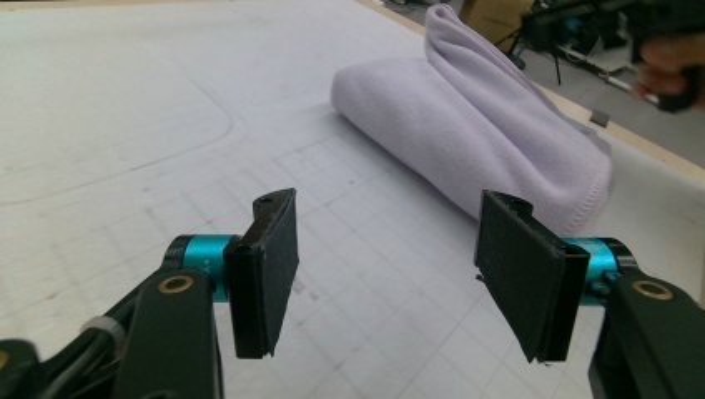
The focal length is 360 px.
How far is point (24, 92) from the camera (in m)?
0.224
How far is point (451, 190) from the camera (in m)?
0.225
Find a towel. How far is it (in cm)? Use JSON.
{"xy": [483, 133], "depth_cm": 22.3}
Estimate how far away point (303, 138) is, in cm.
25.2
